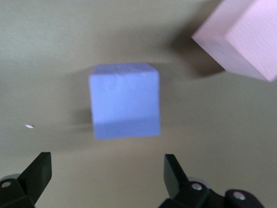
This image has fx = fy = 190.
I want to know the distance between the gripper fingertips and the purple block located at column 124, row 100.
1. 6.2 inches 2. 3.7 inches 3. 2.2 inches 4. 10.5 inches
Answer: 3
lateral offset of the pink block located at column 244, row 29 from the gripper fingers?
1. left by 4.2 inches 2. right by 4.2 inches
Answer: 2
